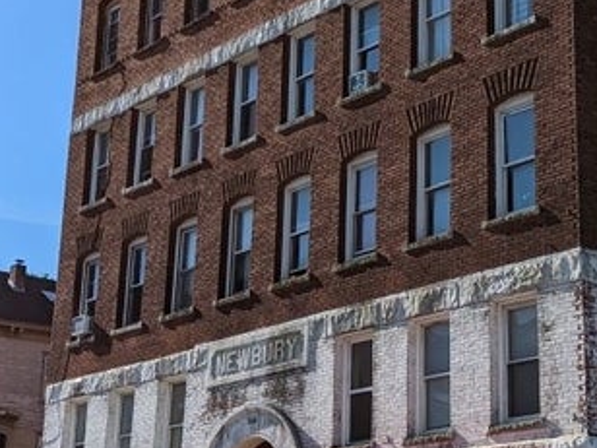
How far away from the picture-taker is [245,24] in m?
26.0

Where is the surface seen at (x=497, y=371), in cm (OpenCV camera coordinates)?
(296, 220, 1785)

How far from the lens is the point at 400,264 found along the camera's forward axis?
66.3 ft

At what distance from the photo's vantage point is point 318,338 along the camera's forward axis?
21359 mm

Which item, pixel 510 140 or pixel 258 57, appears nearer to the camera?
pixel 510 140

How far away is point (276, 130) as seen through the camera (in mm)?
24093

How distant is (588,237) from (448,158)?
12.3ft

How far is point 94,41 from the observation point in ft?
102

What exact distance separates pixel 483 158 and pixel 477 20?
2.48 meters

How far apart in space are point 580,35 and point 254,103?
8.67 metres

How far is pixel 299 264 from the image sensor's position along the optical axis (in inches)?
907

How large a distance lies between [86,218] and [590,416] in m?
16.3

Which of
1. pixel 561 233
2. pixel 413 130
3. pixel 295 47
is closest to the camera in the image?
pixel 561 233

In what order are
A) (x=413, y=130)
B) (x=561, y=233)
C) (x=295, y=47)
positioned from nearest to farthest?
(x=561, y=233)
(x=413, y=130)
(x=295, y=47)

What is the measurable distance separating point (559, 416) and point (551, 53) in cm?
566

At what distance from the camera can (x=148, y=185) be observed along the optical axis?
2756cm

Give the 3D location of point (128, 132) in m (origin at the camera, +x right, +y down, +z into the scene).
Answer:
(-3.91, -2.10, 28.94)

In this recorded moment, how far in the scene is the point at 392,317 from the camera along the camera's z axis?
1993 cm

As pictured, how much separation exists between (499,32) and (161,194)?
33.4 feet

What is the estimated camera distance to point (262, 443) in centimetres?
2266

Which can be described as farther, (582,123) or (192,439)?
(192,439)

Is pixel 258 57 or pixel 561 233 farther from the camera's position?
pixel 258 57

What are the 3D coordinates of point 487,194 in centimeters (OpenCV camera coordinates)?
(297, -46, 1895)
